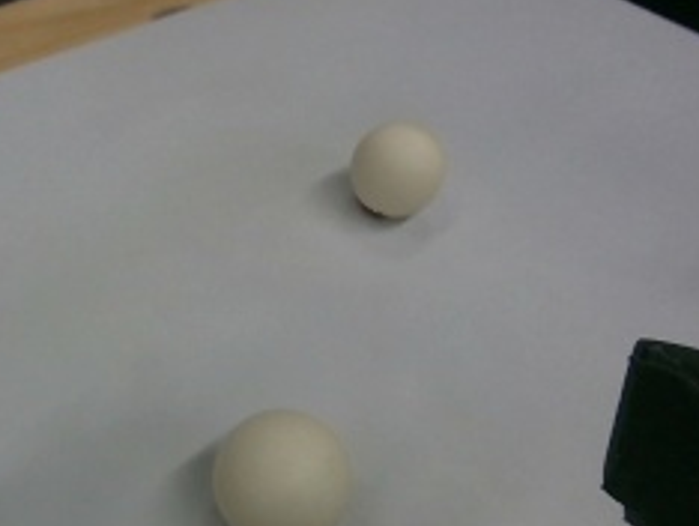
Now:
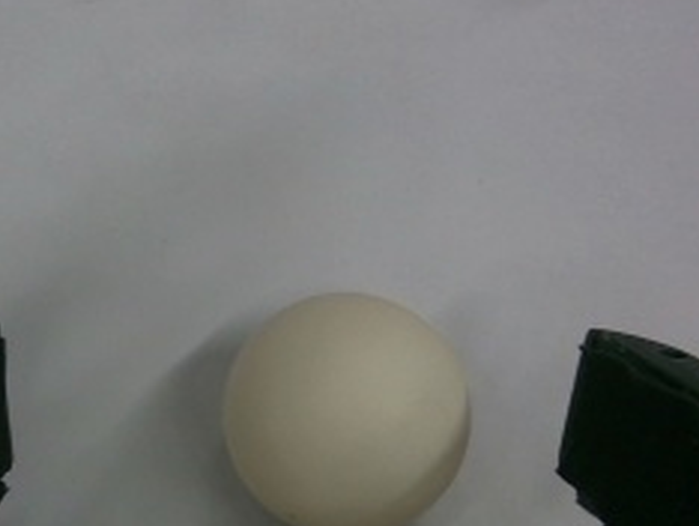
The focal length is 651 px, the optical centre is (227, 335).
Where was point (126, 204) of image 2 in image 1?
[156, 366]
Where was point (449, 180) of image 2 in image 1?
[358, 356]
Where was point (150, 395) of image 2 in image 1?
[168, 479]
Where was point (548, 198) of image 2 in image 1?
[421, 368]
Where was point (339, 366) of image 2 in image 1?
[277, 440]
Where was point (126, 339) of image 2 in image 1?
[154, 445]
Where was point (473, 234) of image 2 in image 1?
[373, 388]
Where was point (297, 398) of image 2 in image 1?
[254, 458]
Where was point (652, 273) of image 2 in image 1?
[489, 414]
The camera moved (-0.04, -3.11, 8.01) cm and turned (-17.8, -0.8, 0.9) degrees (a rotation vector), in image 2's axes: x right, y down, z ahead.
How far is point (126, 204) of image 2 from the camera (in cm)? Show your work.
In image 1: (156, 366)
Lens distortion: small
With the camera's turn undone = (156, 366) rotated by (17.8, 0.8, -0.9) degrees = (162, 161)
Parallax in y = 161 - 204 = -43 px
Pixels from centre = 161 - 335 = -174 px
Depth = (focal length * move down - pixels from centre * move ahead) / parallax = (651 * (-3.11) - (-174) * 8.01) / (-43) = (-2024.61 - (-1393.74)) / (-43) = -630.87 / (-43) = 14.7 cm
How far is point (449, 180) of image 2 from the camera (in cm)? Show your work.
In image 1: (358, 356)
Lens distortion: small
With the camera's turn undone = (358, 356) rotated by (17.8, 0.8, -0.9) degrees = (372, 146)
Parallax in x = 372 - 449 = -77 px
Pixels from centre = 372 - 227 = 145 px
Depth = (focal length * move right - pixels from centre * move ahead) / parallax = (651 * (-0.04) - 145 * 8.01) / (-77) = (-26.04 - 1161.45) / (-77) = -1187.49 / (-77) = 15.4 cm
